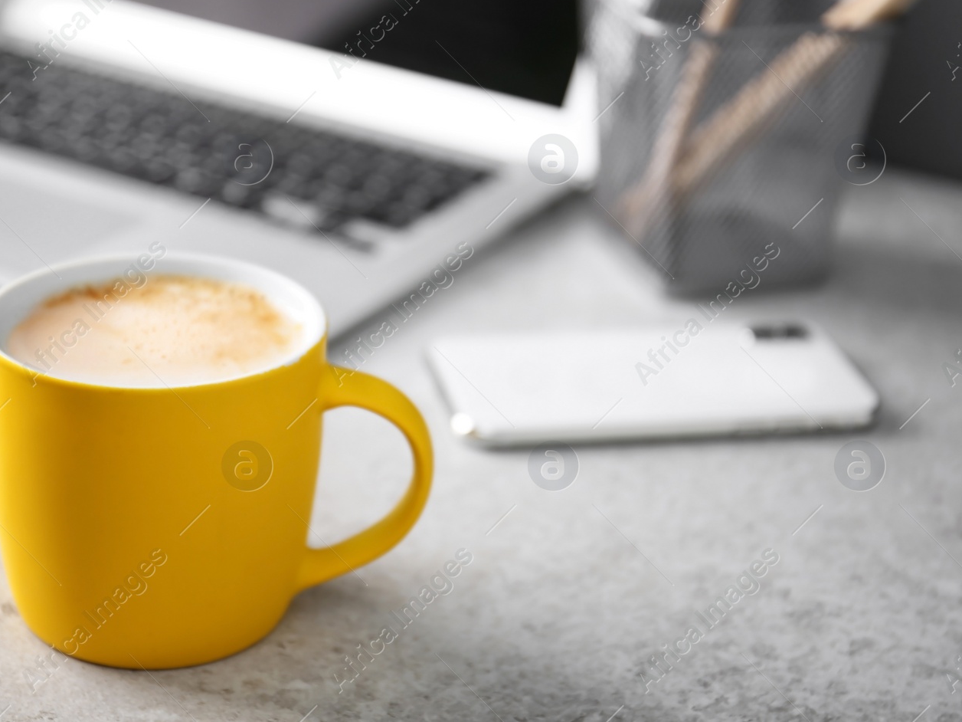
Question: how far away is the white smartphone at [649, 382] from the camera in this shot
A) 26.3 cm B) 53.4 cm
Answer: B

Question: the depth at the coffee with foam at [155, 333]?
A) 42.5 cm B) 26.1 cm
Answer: A

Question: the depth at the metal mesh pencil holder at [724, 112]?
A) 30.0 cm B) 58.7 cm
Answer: B

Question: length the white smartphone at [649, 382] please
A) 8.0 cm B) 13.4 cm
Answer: B

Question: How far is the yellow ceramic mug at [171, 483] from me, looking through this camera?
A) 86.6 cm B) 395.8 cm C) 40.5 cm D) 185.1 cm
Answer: C

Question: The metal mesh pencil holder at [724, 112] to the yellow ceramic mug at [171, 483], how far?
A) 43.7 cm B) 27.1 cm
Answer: B

